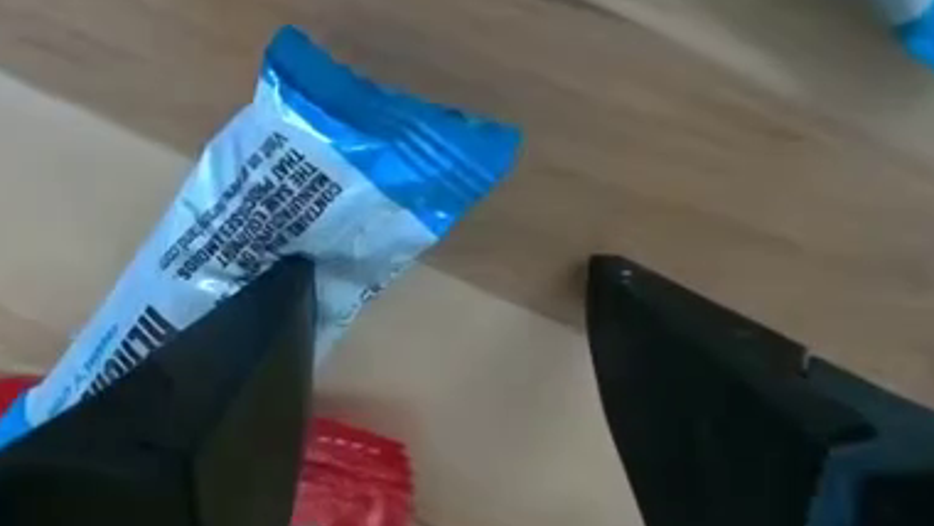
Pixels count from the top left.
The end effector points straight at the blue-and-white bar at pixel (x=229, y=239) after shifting 3.1 cm to the left and 1.0 cm up.
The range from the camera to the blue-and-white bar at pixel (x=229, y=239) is 10.1 cm.
